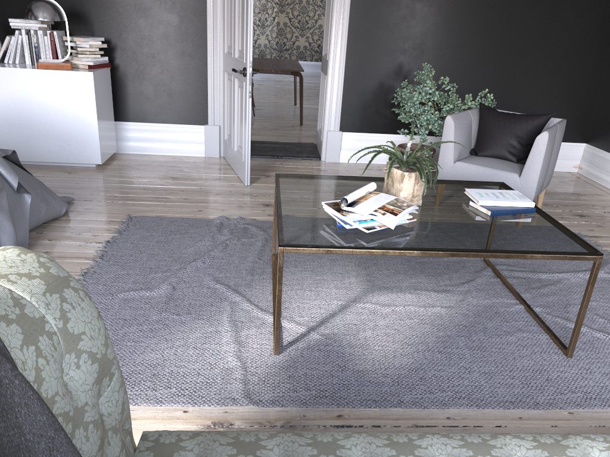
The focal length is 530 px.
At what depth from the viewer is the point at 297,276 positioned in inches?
126

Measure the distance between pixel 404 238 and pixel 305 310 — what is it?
744 millimetres

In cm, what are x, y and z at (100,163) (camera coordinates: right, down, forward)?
(-193, -72, 500)

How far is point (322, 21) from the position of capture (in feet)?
44.8

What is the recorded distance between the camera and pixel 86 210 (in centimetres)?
399

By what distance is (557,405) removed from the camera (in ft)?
7.34

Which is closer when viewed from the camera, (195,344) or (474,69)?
(195,344)

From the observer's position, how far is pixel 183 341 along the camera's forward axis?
8.20ft

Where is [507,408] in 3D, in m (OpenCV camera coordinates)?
(0.85, 0.71, 2.20)

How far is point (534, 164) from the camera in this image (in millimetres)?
3901

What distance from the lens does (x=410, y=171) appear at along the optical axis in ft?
9.08

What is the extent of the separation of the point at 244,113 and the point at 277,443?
3.64 meters

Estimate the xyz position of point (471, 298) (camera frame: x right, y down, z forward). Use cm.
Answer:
(96, 34, 305)

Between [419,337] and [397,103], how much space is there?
3071 mm

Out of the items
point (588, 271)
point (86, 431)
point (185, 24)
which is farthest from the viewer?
point (185, 24)

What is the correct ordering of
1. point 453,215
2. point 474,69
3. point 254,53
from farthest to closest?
point 254,53, point 474,69, point 453,215

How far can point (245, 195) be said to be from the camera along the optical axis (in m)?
4.56

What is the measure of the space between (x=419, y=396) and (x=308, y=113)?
22.5 feet

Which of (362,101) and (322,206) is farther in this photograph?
(362,101)

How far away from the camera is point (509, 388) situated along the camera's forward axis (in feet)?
7.61

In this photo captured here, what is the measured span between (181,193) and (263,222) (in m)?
0.94

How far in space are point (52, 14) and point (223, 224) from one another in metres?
2.44
